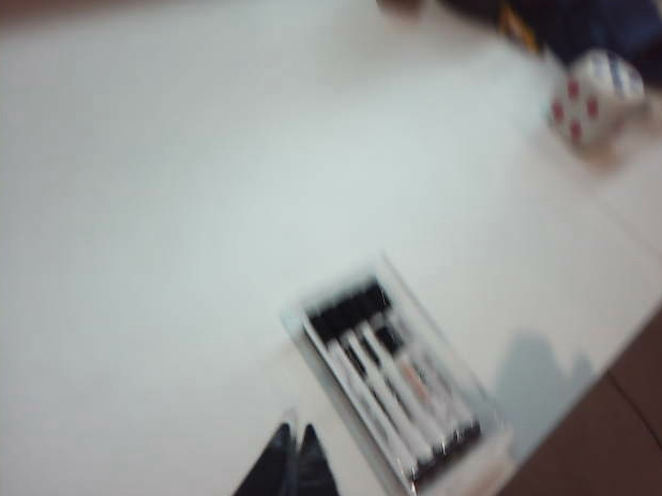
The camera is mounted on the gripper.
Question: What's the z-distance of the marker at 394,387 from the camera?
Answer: Around 37.4 centimetres.

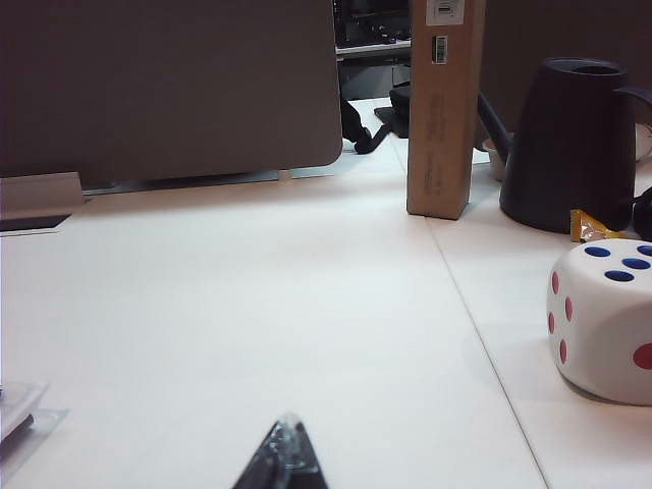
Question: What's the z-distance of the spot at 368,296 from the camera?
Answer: Around 43.2 centimetres.

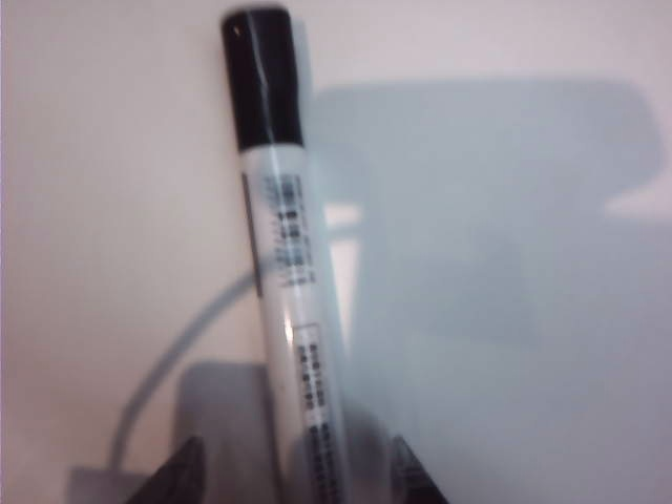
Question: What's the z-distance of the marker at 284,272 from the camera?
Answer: Around 9.8 centimetres.

